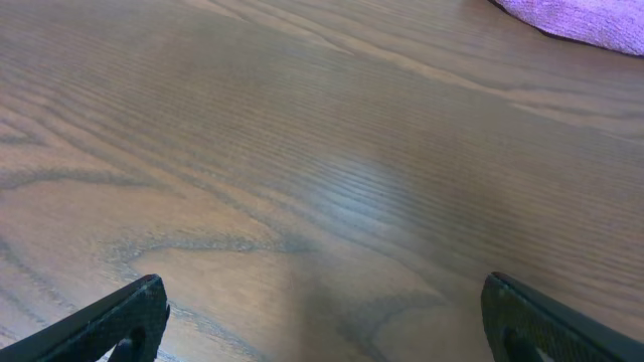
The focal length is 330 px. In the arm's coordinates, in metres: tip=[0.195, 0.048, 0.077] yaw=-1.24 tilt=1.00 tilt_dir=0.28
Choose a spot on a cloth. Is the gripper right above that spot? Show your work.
Cloth: pixel (602, 23)
Spot straight below the gripper: (305, 337)
Gap right in the picture: about 0.272 m
Gap up in the picture: about 0.270 m
Picture right, in the arm's axes = (cos(yaw), sin(yaw)) = (cos(-1.24), sin(-1.24)) = (0.325, -0.946)
Picture up, in the arm's axes = (-sin(yaw), cos(yaw)) = (0.946, 0.325)
Move = gap right * picture right + gap up * picture up = 0.272 * (0.325, -0.946) + 0.270 * (0.946, 0.325) = (0.344, -0.170) m
Goal = tip + move = (0.195, 0.048) + (0.344, -0.170) = (0.539, -0.122) m
Distance to move = sqrt(0.344^2 + (-0.170)^2) = 0.384 m
Lined up (within 0.02 m)? 0.384 >= 0.02, so no
